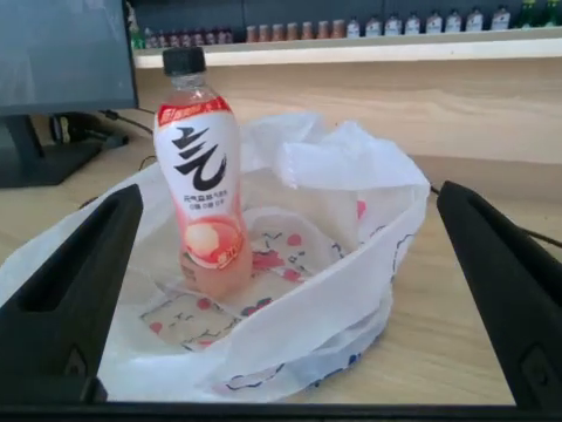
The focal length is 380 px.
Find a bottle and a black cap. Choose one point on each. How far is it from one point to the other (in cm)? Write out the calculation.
Bottle: pixel (198, 136), depth ≈ 26.0 cm
Black cap: pixel (182, 58), depth ≈ 25.3 cm
Offset across the image ≈ 5.2 cm
Depth offset = 26.0 - 25.3 = 0.7 cm
Distance = √(offset across the image² + depth offset²) = √(5.2² + 0.7²) = 5.2 cm
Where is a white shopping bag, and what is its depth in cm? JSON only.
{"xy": [241, 349], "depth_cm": 21.0}
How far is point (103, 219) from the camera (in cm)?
10.2
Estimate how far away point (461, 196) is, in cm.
11.2
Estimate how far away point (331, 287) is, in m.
0.227
